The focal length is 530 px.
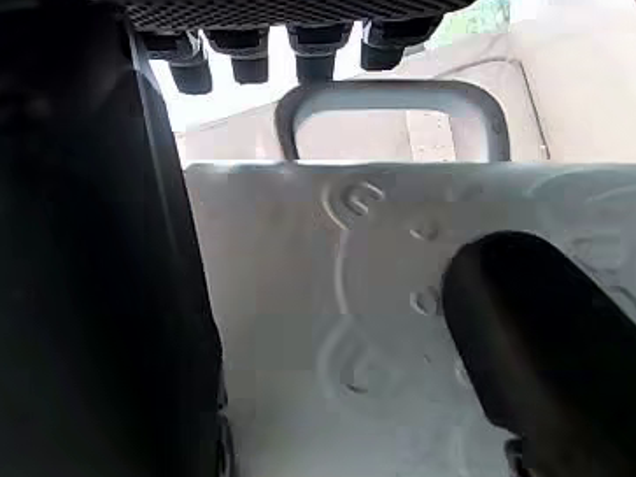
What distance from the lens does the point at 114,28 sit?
57 mm

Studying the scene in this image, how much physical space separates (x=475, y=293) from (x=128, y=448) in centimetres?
5.8

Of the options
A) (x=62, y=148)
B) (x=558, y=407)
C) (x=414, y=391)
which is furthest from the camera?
(x=414, y=391)

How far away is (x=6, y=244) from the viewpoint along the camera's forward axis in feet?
0.145

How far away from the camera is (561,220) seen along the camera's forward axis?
0.105 meters

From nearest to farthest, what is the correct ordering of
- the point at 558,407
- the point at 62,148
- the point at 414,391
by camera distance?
the point at 62,148 < the point at 558,407 < the point at 414,391

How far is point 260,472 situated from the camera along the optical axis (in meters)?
0.098

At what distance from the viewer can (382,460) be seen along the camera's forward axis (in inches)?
3.95

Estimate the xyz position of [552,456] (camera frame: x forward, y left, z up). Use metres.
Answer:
(0.075, -0.030, -0.028)

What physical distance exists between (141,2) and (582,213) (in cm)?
8.7

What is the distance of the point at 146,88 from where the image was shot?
6.3 centimetres

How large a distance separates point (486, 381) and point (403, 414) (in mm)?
18

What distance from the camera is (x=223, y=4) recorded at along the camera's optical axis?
0.083m

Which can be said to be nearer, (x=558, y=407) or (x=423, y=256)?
(x=558, y=407)

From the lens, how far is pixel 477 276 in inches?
3.63

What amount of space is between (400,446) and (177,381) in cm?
4.9

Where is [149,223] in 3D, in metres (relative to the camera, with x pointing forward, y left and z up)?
(0.062, 0.020, 0.002)

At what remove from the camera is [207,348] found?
0.268ft

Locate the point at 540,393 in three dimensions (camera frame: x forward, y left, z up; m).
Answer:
(0.078, -0.030, -0.021)

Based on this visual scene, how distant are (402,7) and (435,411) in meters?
0.071

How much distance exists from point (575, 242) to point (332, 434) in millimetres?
56

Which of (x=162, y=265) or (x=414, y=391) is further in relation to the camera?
(x=414, y=391)
